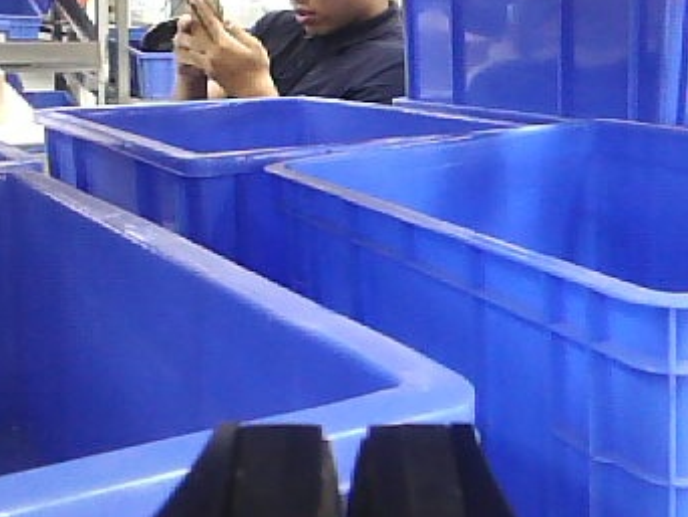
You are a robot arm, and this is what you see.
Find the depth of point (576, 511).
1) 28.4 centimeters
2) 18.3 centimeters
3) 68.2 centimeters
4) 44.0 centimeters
4
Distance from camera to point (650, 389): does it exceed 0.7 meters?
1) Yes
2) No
2
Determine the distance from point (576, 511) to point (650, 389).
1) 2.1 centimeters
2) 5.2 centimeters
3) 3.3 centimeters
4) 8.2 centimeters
4
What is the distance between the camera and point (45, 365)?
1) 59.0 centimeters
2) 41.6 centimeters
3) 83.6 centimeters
1
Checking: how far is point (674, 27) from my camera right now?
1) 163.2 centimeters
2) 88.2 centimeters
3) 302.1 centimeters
2
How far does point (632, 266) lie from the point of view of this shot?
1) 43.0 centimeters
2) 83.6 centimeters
2
